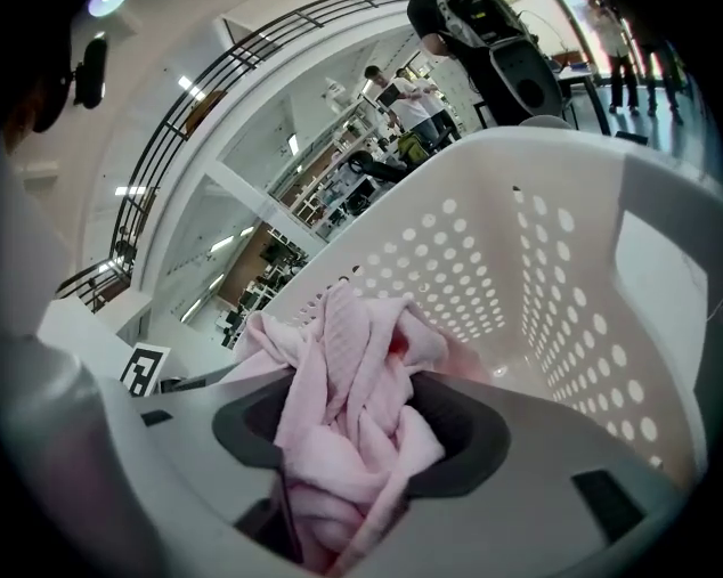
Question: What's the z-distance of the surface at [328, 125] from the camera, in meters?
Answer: 1.837 m

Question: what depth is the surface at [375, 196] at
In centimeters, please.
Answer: 261.9 cm

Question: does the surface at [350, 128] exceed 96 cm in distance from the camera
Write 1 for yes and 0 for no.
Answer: 1

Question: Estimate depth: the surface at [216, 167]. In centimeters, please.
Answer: 152.0 cm

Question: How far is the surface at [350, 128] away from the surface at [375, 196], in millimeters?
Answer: 1125 mm

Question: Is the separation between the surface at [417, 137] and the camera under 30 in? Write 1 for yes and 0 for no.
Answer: 0

